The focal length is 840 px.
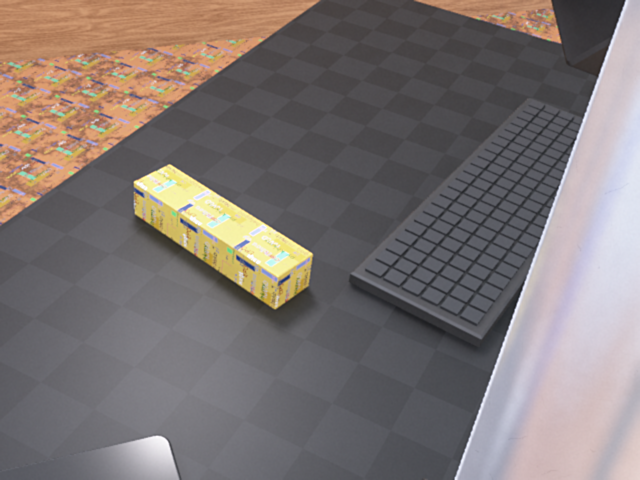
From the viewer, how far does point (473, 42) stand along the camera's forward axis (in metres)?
1.192

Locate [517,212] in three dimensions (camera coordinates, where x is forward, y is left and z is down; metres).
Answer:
(0.846, -0.199, -0.028)

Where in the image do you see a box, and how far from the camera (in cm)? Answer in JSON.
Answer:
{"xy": [223, 235], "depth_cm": 73.2}

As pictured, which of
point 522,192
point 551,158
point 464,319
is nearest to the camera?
point 464,319

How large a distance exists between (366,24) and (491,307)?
0.599 meters

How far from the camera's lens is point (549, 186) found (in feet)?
2.928

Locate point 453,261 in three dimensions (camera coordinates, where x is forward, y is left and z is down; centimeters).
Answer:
(77.3, -12.3, 2.0)

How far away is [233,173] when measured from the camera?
2.868 ft

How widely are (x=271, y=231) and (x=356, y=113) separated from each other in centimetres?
30.5

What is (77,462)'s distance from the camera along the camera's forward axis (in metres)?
0.572

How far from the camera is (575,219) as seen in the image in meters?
0.269

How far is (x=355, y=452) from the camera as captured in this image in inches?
24.17

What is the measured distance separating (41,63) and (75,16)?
202mm

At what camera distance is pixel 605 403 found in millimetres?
277

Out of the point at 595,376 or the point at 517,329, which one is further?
the point at 517,329

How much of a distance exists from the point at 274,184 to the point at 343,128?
0.476ft

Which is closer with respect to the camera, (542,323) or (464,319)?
(542,323)

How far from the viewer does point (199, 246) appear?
75.5cm
